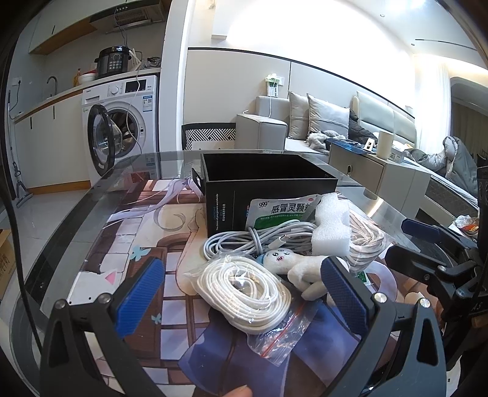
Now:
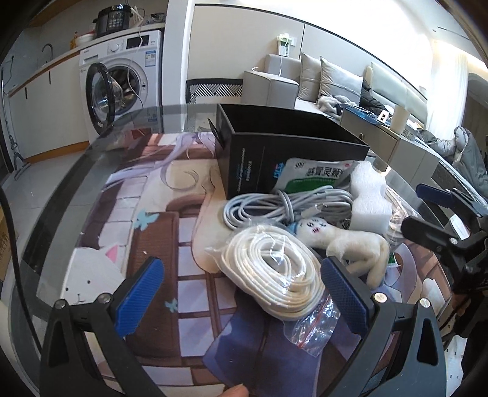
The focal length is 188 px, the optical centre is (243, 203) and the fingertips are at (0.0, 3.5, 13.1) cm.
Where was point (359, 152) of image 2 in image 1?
[328, 185]
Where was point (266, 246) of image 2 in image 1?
[233, 272]
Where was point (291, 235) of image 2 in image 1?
[256, 263]
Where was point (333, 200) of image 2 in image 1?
[297, 231]
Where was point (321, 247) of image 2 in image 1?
[284, 272]
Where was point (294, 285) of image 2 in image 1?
[257, 303]
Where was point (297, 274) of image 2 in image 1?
[261, 294]
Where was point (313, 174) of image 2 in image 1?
[279, 211]
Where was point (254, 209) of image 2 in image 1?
[229, 244]
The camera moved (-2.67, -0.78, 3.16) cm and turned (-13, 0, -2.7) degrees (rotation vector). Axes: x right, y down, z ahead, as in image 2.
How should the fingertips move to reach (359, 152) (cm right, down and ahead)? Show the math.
Same point in image 1: (328, 185)
Lens distortion: too large to triangulate
Estimated depth ~ 19.1 cm
Right of the camera ~ 14.2 cm
Down from the camera ~ -6.2 cm
Offset = (right, down, depth) - fingertips = (14.2, -6.2, 19.1) - (0.0, 3.5, 13.1) = (14.2, -9.7, 6.0) cm
Between the fingers? no
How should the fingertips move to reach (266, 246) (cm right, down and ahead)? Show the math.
Same point in image 1: (233, 272)
Lens distortion: small
Without the rotation = (233, 272) rotated by (13, 0, 2.7) degrees = (231, 226)
Shift in x = 231 - 266 = -35 px
Pixels from centre = 231 - 243 = -12 px
Depth = (focal length * move right - pixels from centre * move ahead) / shift = (188 * (-2.67) - (-12) * 3.16) / (-35) = (-501.96 - (-37.92)) / (-35) = -464.04 / (-35) = 13.3 cm
Right of the camera = (x - centre x) * depth / focal length = (266 - 243) * 13.3 / 188 = 1.6 cm
Down from the camera = (y - centre y) * depth / focal length = (246 - 203) * 13.3 / 188 = 3.0 cm
Offset = (right, down, depth) - fingertips = (1.6, 3.0, 13.3) - (0.0, 3.5, 13.1) = (1.6, -0.5, 0.2) cm
Between the fingers? yes
